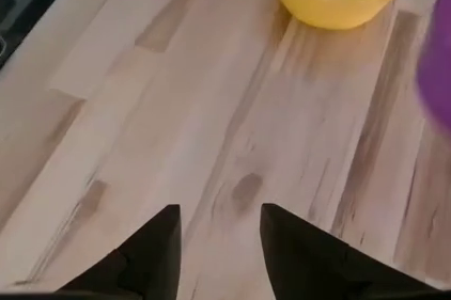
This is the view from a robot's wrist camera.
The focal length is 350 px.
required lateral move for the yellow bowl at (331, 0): Right
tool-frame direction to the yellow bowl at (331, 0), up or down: Up
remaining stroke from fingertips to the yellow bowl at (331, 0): 0.208 meters
